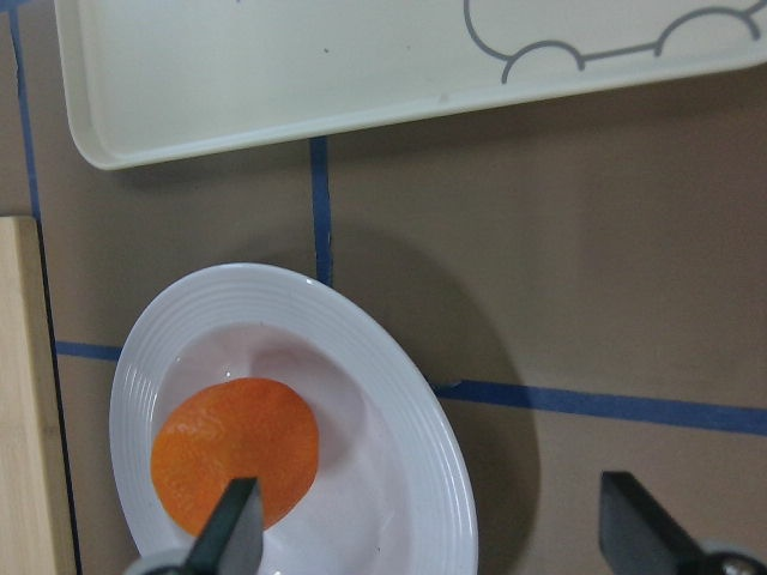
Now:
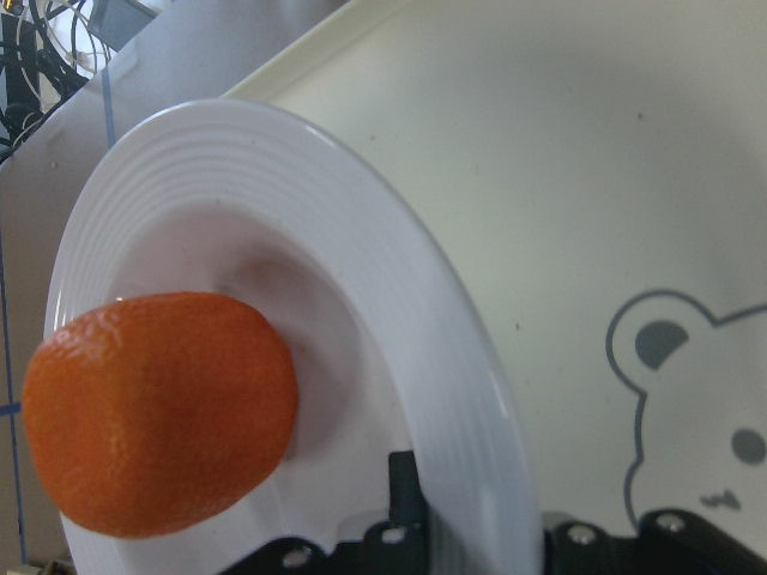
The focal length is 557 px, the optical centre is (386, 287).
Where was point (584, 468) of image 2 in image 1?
out of view
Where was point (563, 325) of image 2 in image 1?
out of view
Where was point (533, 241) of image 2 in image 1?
out of view
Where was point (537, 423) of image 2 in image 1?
out of view
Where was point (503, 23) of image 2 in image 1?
out of view
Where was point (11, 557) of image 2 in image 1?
out of view
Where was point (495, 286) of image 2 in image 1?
out of view
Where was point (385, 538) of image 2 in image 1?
on the gripper
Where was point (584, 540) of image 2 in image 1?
on the gripper
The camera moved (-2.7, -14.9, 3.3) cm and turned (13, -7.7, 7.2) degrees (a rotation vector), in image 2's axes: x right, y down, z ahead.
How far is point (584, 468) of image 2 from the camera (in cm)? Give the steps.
Match in image 1: out of view, so can't triangulate
Depth by eye ≈ 20.3 cm
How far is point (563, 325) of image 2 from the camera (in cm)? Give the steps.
Match in image 1: out of view, so can't triangulate
Depth by eye ≈ 20.9 cm
